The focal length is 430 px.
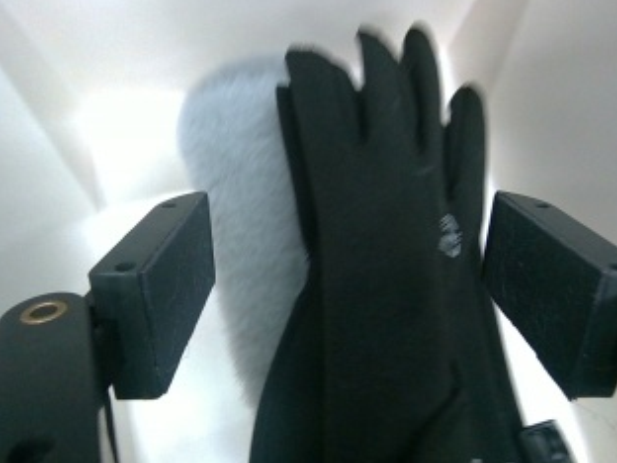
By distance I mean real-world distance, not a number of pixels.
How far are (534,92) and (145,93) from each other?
236mm

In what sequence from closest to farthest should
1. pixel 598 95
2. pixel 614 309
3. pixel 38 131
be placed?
1. pixel 614 309
2. pixel 38 131
3. pixel 598 95

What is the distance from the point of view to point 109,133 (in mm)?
234

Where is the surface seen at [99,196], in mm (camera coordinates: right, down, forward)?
(-107, -18, 224)

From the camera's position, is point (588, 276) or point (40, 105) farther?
point (40, 105)

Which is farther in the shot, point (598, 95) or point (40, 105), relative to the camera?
point (598, 95)

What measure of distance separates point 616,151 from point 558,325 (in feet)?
0.77

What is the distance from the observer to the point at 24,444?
52 millimetres

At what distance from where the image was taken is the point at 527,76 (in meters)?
0.27

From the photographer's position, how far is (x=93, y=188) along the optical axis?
0.737ft

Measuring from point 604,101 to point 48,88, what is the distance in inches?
13.10

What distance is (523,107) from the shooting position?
26.3 cm

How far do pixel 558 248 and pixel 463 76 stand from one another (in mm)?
211

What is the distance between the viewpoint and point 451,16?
0.896 feet

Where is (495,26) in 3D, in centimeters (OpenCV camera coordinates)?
(12.3, -13.5, 27.7)

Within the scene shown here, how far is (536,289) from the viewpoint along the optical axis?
9.2 centimetres

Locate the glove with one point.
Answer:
(388, 289)

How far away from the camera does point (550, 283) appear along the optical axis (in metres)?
0.09
